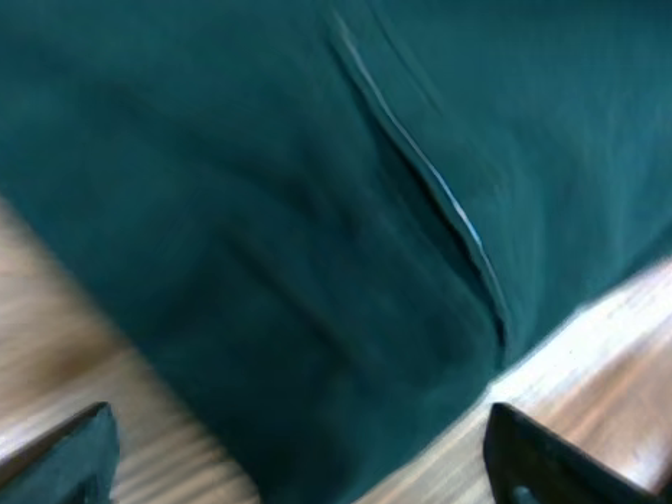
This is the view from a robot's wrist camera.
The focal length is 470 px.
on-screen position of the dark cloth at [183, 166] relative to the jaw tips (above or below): Above
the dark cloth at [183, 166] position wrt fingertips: Left 1 inch, then up 2 inches, then forward 2 inches
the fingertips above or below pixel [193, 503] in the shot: Above
